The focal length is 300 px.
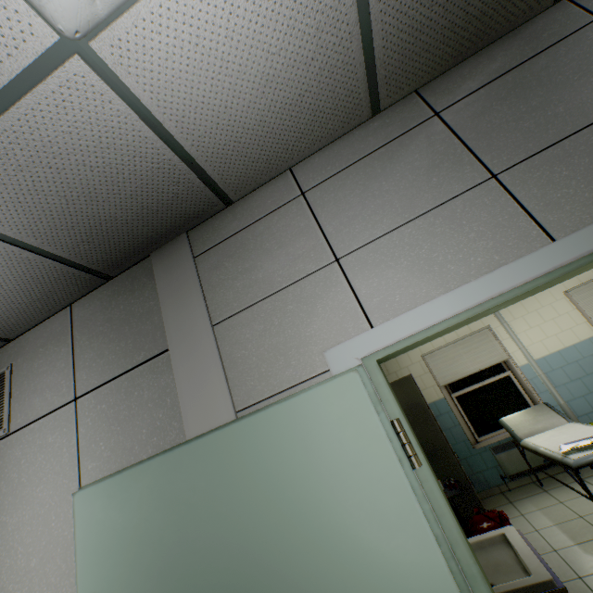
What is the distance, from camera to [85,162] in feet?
4.42

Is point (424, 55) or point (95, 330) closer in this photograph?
point (424, 55)

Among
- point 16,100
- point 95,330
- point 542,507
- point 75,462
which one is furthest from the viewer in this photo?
point 542,507

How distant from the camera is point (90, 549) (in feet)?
4.17

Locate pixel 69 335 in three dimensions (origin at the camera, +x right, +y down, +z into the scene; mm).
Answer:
(-1582, 275, 2070)

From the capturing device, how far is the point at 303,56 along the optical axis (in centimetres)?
130

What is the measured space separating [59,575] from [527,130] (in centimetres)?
323

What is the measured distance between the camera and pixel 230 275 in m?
1.74

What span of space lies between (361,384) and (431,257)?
0.67m

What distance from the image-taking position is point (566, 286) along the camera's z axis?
211 inches

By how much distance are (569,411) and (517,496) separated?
5.27ft

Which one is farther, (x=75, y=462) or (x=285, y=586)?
(x=75, y=462)

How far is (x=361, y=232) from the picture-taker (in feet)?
5.01

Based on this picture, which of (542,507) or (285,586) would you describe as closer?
(285,586)

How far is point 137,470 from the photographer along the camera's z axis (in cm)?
133

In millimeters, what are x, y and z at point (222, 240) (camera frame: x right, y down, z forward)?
(-456, -347, 1836)

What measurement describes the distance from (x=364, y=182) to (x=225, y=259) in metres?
0.91

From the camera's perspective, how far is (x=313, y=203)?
1.68m

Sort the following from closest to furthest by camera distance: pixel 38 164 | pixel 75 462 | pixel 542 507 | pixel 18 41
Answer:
pixel 18 41 → pixel 38 164 → pixel 75 462 → pixel 542 507

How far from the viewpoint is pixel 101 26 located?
100 centimetres

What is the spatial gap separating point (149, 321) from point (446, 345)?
5.43 m

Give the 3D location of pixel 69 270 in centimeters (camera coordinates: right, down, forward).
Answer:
(-142, -17, 185)

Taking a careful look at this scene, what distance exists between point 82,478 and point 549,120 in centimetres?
303
